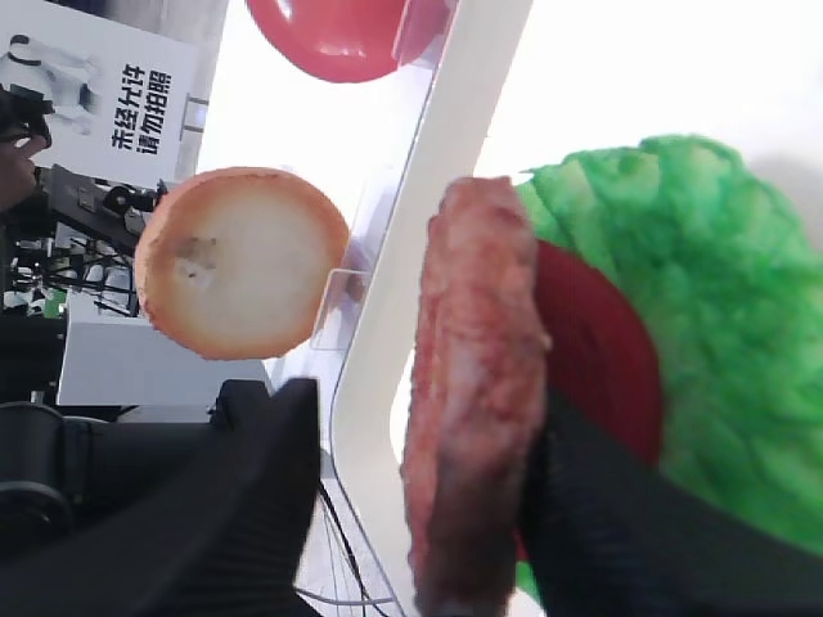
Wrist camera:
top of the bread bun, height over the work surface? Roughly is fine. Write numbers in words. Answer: nine centimetres
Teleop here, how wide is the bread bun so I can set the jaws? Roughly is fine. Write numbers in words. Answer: eight centimetres
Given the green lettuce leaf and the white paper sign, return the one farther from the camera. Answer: the white paper sign
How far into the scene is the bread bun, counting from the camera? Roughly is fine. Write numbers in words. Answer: twenty-eight centimetres
